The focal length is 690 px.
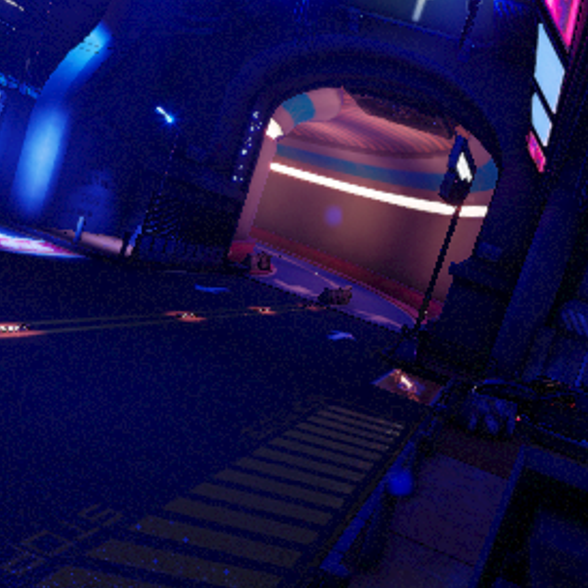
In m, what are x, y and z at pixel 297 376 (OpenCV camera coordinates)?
(0.15, 2.16, 17.63)

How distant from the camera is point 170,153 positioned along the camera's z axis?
3214 cm

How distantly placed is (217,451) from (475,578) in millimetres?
6983

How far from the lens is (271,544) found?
8.31 metres

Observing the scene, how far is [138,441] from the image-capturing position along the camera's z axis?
33.8ft

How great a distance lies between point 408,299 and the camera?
53.5 meters

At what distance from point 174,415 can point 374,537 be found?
16.4 feet

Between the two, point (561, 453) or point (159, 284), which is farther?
point (159, 284)

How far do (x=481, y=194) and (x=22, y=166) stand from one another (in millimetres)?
28338

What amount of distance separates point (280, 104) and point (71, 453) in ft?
100

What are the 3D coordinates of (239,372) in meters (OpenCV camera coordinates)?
(-1.21, 1.87, 16.21)

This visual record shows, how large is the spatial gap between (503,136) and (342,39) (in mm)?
8601

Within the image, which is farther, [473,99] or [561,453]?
[473,99]

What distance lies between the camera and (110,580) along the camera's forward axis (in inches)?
263

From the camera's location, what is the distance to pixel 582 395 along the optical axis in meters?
19.0

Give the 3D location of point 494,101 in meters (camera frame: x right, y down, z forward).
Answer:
(8.59, -8.07, 28.80)

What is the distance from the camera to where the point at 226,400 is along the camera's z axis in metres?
13.7

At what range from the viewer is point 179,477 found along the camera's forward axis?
31.0 feet

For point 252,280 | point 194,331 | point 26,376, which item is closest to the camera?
point 26,376

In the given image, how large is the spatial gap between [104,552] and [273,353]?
12614 millimetres

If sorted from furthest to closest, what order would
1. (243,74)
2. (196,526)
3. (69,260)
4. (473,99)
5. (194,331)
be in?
(243,74) → (473,99) → (69,260) → (194,331) → (196,526)

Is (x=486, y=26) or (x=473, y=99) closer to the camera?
(x=486, y=26)

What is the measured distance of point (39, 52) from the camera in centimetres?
3377
